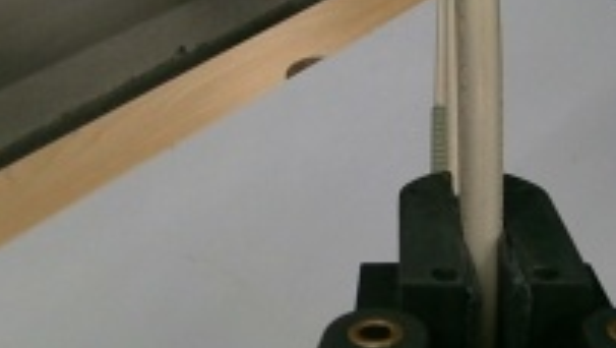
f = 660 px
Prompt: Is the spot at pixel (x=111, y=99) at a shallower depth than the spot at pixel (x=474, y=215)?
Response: no

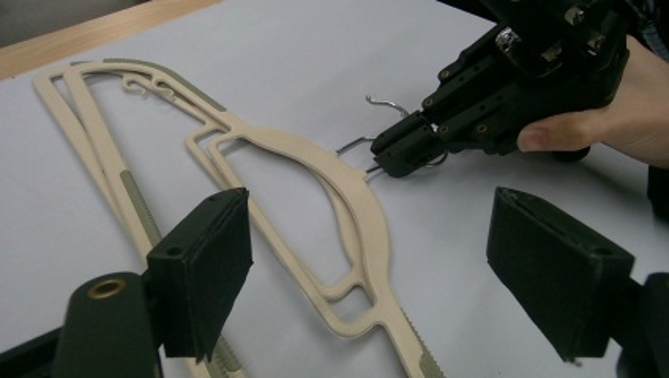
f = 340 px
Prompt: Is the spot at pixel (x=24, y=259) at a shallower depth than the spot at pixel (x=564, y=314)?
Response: no

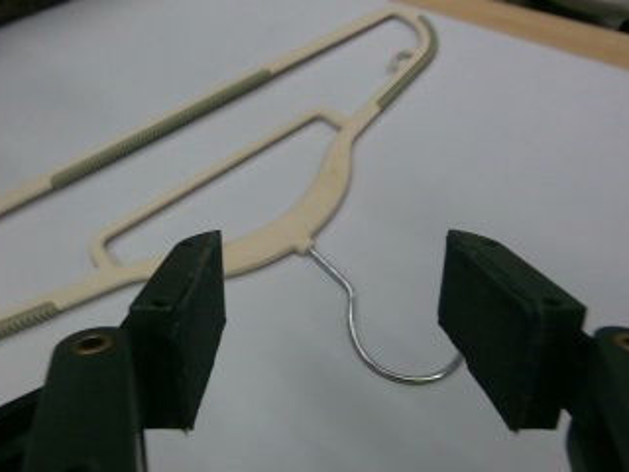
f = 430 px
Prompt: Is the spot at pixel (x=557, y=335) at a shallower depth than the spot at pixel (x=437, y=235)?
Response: yes

